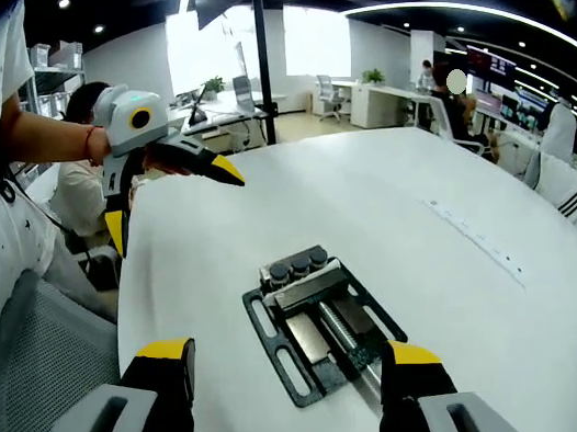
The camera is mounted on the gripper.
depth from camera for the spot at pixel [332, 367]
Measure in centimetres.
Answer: Roughly 17.6 centimetres from the viewpoint.
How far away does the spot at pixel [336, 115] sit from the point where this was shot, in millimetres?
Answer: Roughly 3745 millimetres.
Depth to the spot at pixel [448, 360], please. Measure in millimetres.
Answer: About 177 millimetres.
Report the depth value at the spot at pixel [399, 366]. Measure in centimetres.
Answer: Roughly 9.8 centimetres from the viewpoint.
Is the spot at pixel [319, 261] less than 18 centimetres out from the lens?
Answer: No
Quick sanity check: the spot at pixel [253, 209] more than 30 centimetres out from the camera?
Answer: Yes
